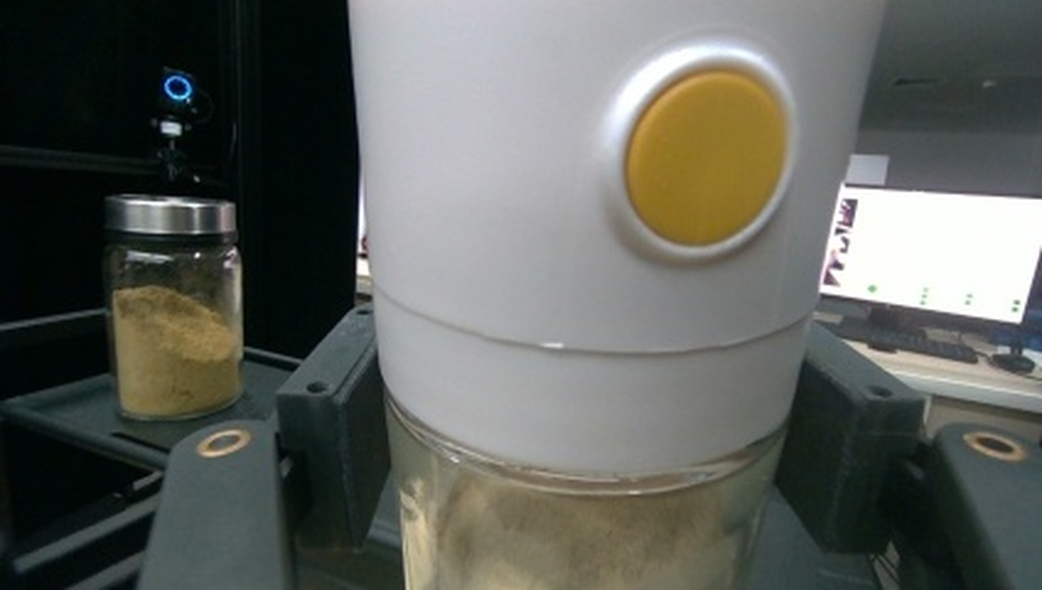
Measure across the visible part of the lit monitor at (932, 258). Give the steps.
Real size: about 36.6 cm
Edges: (926, 309), (940, 194)
Size in the image = sqrt((940 - 926)^2 + (309 - 194)^2) = 116 px
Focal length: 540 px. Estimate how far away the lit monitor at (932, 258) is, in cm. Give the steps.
Depth = focal length * real size / size in the image = 540 * 36.6 / 116 = 170.4 cm
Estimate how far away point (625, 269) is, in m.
0.053
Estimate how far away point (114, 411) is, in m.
0.246
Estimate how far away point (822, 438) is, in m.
0.077
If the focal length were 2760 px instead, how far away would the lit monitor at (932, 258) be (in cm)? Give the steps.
Depth = focal length * real size / size in the image = 2760 * 36.6 / 116 = 870.8 cm
